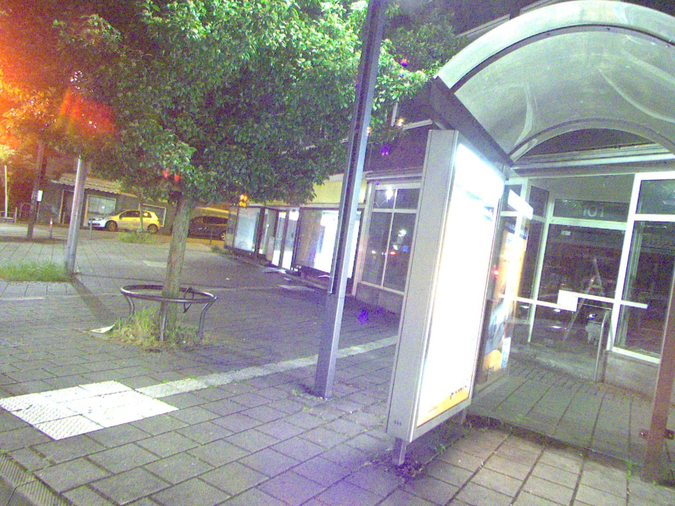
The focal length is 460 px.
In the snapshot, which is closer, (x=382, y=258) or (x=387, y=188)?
(x=387, y=188)

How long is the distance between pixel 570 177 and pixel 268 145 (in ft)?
16.4

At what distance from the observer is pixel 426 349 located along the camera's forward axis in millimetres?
7327

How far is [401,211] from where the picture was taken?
11348mm

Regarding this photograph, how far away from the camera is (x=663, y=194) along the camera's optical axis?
7.32m

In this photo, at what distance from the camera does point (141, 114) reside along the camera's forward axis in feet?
14.9

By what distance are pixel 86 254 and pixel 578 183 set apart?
14.7 m

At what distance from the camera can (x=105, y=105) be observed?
185 inches

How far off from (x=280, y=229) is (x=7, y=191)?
17.5 m

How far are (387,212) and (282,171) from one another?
18.9 feet

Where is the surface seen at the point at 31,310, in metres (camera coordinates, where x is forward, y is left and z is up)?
(7.03, 4.48, -0.81)

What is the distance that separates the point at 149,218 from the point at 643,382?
96.7ft

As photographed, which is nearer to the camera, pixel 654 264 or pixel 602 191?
pixel 602 191

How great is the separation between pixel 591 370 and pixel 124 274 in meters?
10.7

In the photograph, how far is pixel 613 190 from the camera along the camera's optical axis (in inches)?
313

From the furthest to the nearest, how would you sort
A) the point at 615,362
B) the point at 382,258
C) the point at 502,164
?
the point at 382,258 → the point at 615,362 → the point at 502,164

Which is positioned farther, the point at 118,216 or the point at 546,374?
the point at 118,216

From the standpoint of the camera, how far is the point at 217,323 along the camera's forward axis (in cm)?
755

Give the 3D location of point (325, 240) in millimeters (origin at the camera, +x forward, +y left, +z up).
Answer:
(25395, 637, 638)

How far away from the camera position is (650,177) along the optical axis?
6.45 meters

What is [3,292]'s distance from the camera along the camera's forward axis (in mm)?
8116

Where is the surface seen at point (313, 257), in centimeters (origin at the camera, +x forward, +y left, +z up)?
(1605, 81, -15)

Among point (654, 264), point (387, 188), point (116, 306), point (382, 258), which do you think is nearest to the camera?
point (116, 306)
